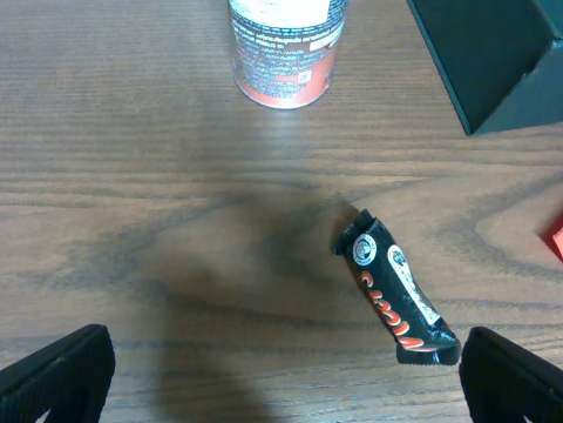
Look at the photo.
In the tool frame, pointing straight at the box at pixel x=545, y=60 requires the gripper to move up.
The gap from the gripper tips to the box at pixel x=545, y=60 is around 19.1 centimetres.
